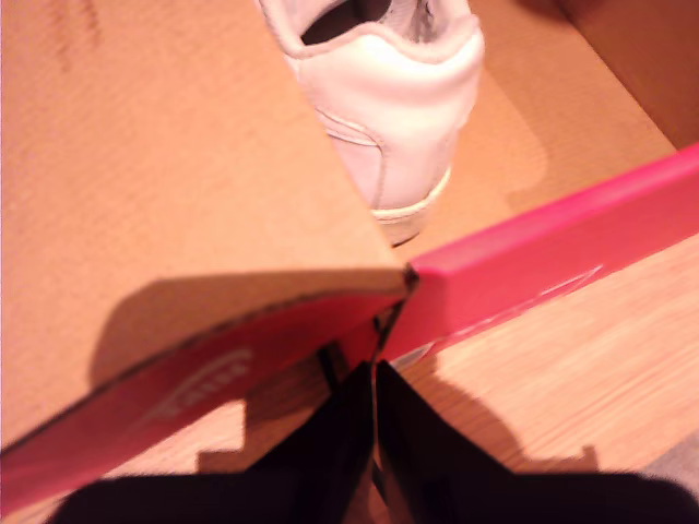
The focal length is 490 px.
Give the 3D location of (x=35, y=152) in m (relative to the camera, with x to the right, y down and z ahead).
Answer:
(-0.085, -0.031, 0.129)

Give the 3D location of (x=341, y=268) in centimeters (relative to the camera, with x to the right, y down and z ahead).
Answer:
(-0.4, -0.1, 9.6)

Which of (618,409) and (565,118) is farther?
(565,118)

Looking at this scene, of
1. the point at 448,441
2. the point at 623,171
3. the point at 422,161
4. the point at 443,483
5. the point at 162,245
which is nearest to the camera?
the point at 443,483

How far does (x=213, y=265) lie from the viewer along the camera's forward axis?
0.342ft

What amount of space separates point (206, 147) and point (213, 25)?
0.03m

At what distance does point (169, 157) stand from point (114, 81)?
0.03 metres

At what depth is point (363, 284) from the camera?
9.4 cm

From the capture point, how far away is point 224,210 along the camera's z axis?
10.7 centimetres

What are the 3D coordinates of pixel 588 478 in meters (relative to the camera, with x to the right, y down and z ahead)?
(0.026, 0.023, 0.056)

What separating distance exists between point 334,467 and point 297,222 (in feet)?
0.16

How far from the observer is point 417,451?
84mm

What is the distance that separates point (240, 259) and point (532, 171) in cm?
18.4

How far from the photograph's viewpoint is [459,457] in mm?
82

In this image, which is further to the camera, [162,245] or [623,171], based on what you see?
[623,171]

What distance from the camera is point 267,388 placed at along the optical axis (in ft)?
0.64

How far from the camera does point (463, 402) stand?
0.20 meters

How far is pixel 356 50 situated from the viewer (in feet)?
0.47

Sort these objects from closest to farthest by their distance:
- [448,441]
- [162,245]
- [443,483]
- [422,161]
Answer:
[443,483]
[448,441]
[162,245]
[422,161]

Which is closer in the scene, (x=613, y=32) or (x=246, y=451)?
(x=246, y=451)

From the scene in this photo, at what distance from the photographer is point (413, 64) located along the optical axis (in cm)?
14.5

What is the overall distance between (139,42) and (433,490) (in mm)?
126

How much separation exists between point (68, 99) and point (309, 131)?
73mm
